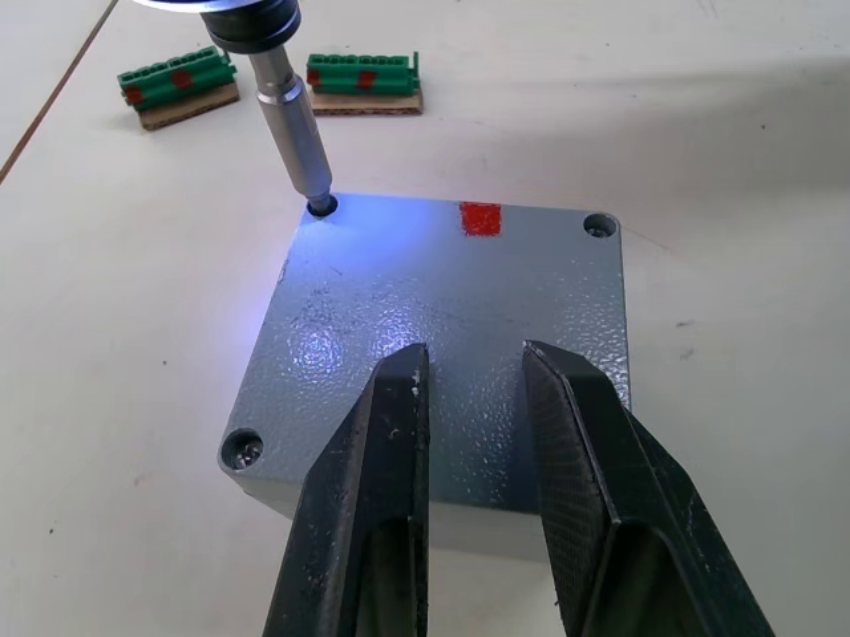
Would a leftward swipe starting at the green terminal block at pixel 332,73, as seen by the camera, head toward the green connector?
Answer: yes
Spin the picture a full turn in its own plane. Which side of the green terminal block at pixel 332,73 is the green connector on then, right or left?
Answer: left
